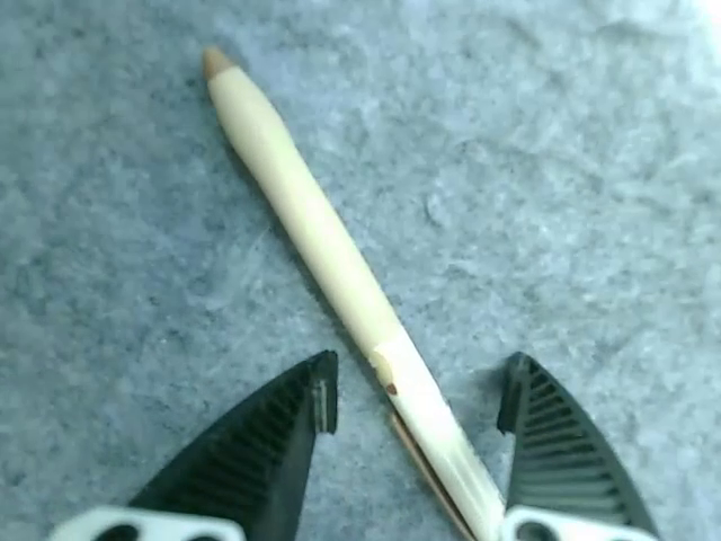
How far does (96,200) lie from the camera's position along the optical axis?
111mm

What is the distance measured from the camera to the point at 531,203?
0.111m

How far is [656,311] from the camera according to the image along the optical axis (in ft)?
0.383

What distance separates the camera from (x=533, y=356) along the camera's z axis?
119mm

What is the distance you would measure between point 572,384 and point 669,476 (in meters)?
0.036

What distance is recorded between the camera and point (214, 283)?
115 millimetres

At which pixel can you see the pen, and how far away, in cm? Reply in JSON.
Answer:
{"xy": [295, 204], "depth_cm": 10.6}

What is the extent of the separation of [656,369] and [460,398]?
0.046 metres

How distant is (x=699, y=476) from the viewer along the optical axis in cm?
12.6

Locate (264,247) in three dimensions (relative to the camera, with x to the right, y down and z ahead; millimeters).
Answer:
(-24, -5, 114)

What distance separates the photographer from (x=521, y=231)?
11.2 cm

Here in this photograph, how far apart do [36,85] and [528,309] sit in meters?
0.116

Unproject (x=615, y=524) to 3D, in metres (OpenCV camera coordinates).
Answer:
(0.036, 0.038, 0.076)

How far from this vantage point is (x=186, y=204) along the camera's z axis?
0.111 meters

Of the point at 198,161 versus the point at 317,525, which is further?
the point at 317,525

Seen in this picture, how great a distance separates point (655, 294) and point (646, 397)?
25 mm

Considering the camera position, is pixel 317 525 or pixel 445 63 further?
pixel 317 525
